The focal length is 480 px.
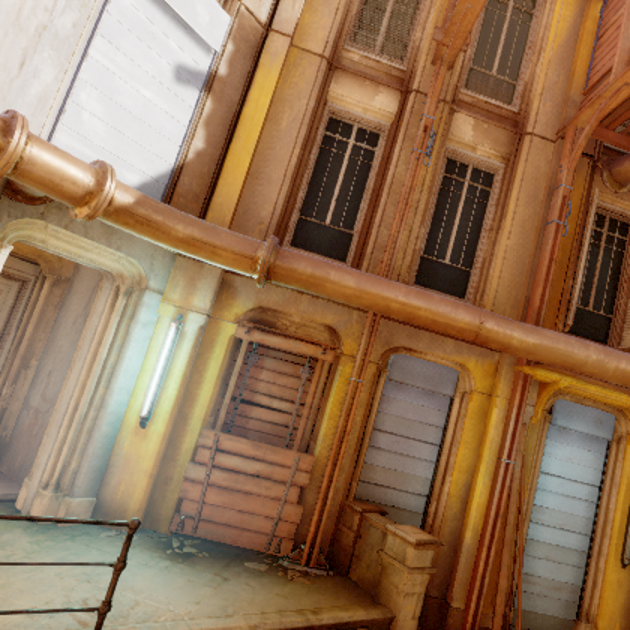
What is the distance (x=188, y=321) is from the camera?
7.34 m

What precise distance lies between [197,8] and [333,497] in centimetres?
734

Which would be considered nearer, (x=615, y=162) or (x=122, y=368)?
(x=122, y=368)

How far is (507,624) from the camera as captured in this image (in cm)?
687

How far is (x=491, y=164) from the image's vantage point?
8474 mm

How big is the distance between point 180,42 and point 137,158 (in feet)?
5.89

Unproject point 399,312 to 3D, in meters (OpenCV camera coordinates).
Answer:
(1.23, -0.03, 6.66)

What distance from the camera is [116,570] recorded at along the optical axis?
443 cm

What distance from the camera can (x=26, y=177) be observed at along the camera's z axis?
5.28 m

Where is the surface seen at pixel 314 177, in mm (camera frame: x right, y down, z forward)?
(43, -2395, 8479)

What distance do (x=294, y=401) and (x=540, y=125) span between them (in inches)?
259

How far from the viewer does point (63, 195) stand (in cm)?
556

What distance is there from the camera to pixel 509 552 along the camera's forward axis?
6.91m

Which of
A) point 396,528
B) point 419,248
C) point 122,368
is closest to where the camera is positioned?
point 396,528

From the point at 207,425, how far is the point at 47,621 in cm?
319

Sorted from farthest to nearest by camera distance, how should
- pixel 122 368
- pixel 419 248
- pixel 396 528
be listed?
pixel 419 248, pixel 122 368, pixel 396 528

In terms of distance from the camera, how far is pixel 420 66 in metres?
8.35

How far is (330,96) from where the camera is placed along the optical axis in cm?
842

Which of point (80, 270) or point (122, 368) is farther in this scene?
point (80, 270)

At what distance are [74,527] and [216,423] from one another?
2139 millimetres

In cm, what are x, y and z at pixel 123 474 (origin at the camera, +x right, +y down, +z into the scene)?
(-257, 221, 705)

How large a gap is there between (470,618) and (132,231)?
7.08m

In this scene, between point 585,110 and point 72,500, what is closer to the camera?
point 72,500
